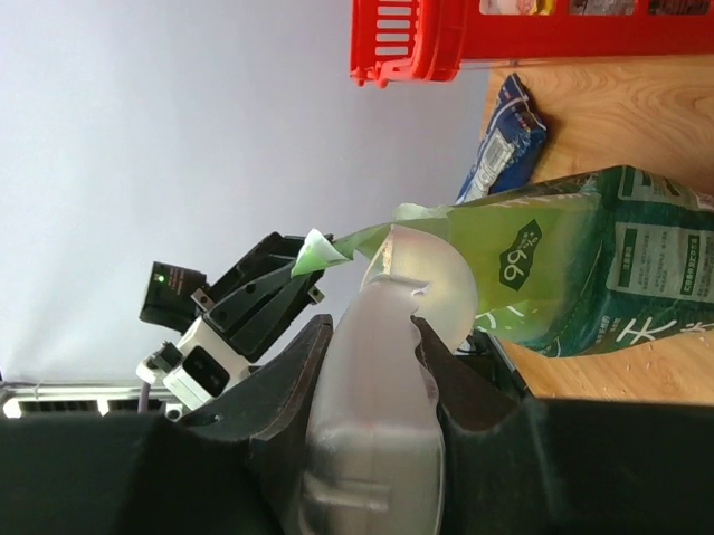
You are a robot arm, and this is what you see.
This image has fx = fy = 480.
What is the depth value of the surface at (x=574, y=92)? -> Looks like 53 cm.
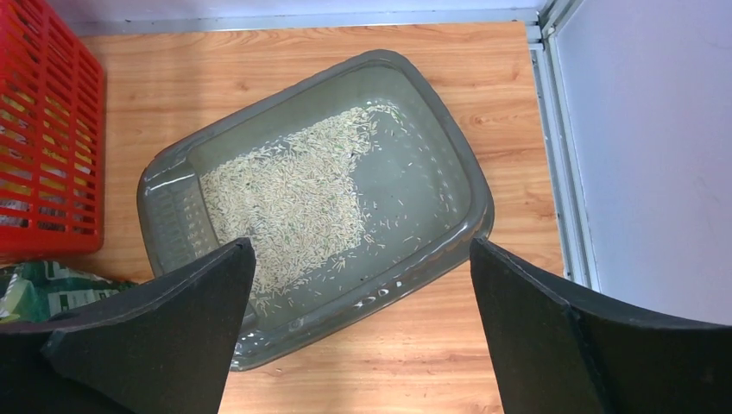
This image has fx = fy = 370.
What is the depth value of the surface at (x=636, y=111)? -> Looks like 41 cm.
